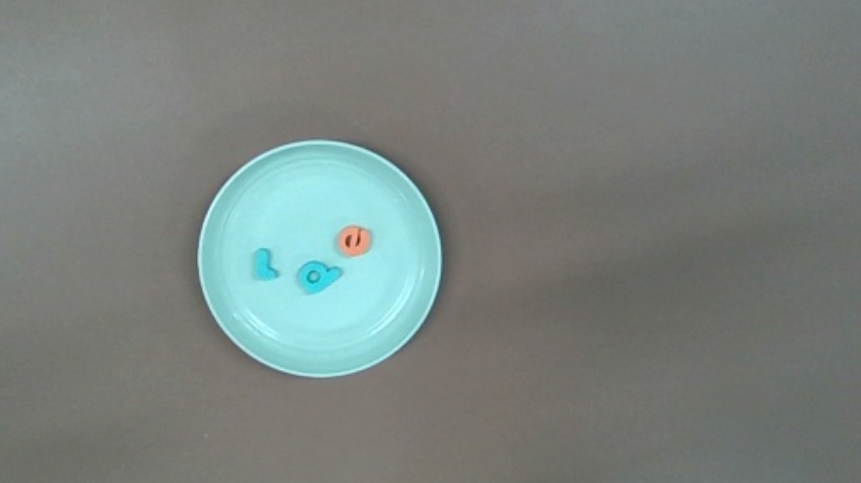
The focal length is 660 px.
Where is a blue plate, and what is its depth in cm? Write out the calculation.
Pixel: (320, 238)
Opposite edges: (199, 259), (439, 259)
Size in pixels = 439 - 199 = 240 px
Real size ≈ 19.7 cm
Distance from the camera = focal length * real size / size in pixels = 660 * 19.7 / 240 = 54.2 cm
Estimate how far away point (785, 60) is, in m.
0.53
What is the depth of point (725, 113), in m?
0.54
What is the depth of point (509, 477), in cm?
61.8
